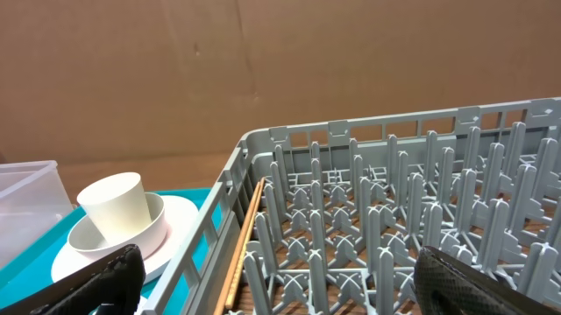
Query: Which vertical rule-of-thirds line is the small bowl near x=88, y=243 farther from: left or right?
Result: right
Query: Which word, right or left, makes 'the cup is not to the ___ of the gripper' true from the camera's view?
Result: right
